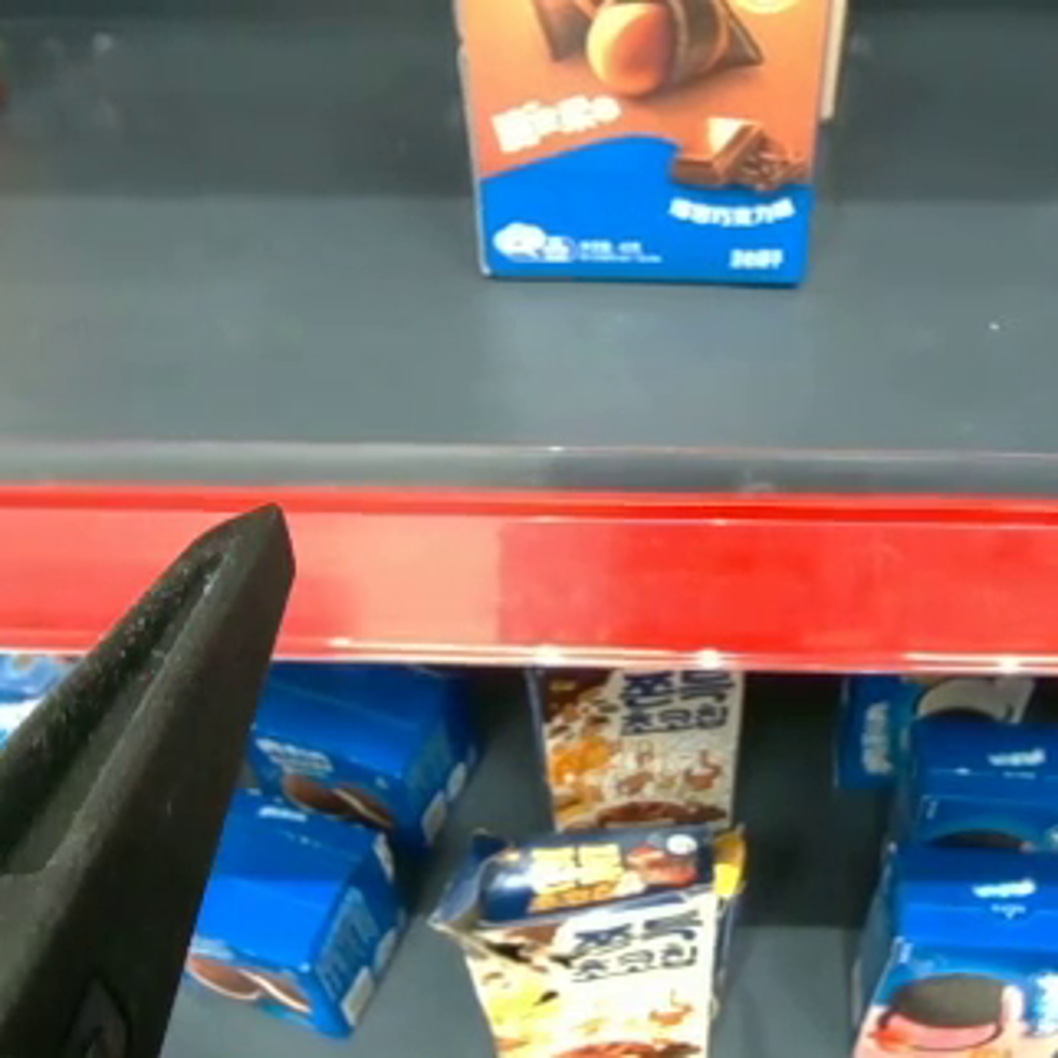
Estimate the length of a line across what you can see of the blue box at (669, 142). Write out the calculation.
Actual size ≈ 8.1 cm
Edge pixels: (471, 142), (816, 142)
Size in the image = 816 - 471 = 345 px
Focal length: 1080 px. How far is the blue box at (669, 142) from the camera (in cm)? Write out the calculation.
Distance from the camera = focal length × actual size / size in the image = 1080 × 8.1 / 345 = 25.4 cm
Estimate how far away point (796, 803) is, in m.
0.610
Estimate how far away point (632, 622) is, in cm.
23.9
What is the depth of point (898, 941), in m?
0.451
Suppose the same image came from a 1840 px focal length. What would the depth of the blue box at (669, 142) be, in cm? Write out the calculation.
Distance from the camera = focal length × actual size / size in the image = 1840 × 8.1 / 345 = 43.2 cm
